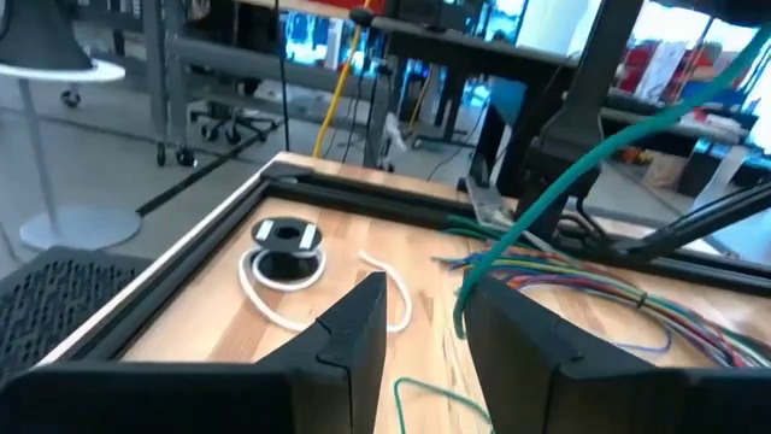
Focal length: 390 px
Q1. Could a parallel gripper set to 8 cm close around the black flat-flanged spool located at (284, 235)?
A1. yes

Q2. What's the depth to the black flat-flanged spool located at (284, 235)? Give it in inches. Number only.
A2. 15.1

